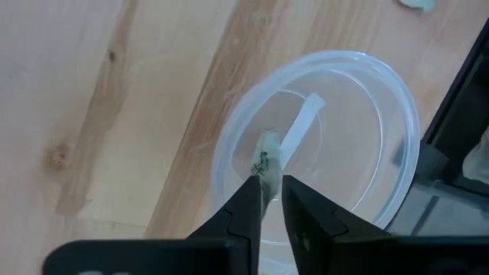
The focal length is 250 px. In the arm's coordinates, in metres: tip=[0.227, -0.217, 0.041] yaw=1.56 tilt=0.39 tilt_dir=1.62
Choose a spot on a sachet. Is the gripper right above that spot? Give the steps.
Sachet: pixel (267, 159)
Spot straight below the gripper: (261, 176)
Gap right in the image ≈ 0.003 m
Gap up in the image ≈ 0.008 m
Image right, in the arm's axes = (cos(yaw), sin(yaw)) = (cos(1.56), sin(1.56)) = (0.011, 1.000)
Image up, in the arm's axes = (-sin(yaw), cos(yaw)) = (-1.000, 0.011)
Move = gap right · image right + gap up · image up = 0.003 · (0.011, 1.000) + 0.008 · (-1.000, 0.011) = (-0.008, 0.003) m
Goal = tip + move = (0.227, -0.217) + (-0.008, 0.003) = (0.219, -0.214) m
Length of the move = √((-0.008)² + 0.003²) = 0.009 m
Lined up (within 0.02 m)? 0.009 < 0.02, so yes
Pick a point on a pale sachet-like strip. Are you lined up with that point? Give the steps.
Pale sachet-like strip: pixel (299, 127)
Spot straight below the gripper: (261, 176)
Gap right in the image ≈ 0.040 m
Gap up in the image ≈ 0.011 m
Image right, in the arm's axes = (cos(yaw), sin(yaw)) = (cos(1.56), sin(1.56)) = (0.011, 1.000)
Image up, in the arm's axes = (-sin(yaw), cos(yaw)) = (-1.000, 0.011)
Move = gap right · image right + gap up · image up = 0.040 · (0.011, 1.000) + 0.011 · (-1.000, 0.011) = (-0.011, 0.040) m
Goal = tip + move = (0.227, -0.217) + (-0.011, 0.040) = (0.216, -0.177) m
Length of the move = √((-0.011)² + 0.040²) = 0.041 m
Lined up (within 0.02 m)? 0.041 ≥ 0.02, so no
